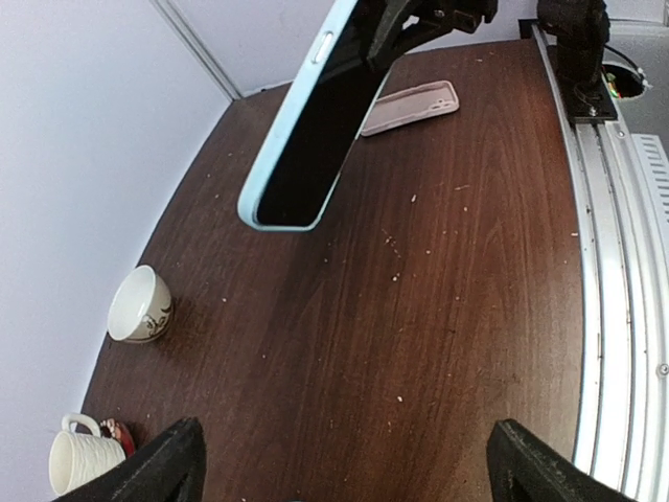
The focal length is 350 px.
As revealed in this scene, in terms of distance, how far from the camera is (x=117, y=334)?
1.382 ft

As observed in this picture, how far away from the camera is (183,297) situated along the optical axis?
0.49 meters

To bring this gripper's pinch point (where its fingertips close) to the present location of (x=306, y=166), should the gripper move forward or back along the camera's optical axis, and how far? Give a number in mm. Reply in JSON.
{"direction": "forward", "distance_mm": 103}

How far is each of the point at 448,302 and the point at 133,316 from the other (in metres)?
0.44

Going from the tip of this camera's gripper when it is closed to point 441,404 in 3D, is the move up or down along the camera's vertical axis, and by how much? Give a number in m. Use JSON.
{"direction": "down", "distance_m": 0.068}

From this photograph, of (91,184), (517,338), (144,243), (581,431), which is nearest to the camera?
(581,431)

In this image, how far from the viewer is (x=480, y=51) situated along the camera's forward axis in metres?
0.50

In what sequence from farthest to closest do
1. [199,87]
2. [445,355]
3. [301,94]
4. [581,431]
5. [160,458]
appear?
[199,87] → [445,355] → [581,431] → [301,94] → [160,458]

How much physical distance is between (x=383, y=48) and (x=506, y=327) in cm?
24.2

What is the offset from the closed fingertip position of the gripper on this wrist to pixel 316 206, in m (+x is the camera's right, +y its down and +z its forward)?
(-0.019, -0.089, 0.136)

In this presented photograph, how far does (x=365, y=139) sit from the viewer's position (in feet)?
1.61

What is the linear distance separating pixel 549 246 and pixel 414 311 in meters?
0.15

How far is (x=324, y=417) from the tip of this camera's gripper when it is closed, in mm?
238

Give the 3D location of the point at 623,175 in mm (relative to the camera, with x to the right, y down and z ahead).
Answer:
(304, -94, 292)

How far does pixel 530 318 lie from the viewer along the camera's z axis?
0.28 m

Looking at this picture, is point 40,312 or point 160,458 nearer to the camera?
point 160,458

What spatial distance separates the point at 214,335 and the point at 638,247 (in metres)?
0.49

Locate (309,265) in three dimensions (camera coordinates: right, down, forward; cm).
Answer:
(-4.0, 0.4, 41.3)

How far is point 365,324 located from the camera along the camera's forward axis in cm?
34.4

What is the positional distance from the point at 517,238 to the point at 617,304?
118mm

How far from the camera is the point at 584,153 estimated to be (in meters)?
0.33

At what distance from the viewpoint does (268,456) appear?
0.31m

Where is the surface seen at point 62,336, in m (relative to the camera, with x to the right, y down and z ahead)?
(-0.505, 0.133, 0.483)

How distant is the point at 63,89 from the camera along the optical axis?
18.01 inches

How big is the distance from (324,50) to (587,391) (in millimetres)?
303

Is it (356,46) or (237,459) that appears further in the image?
(237,459)

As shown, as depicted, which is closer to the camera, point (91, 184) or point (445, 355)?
point (445, 355)
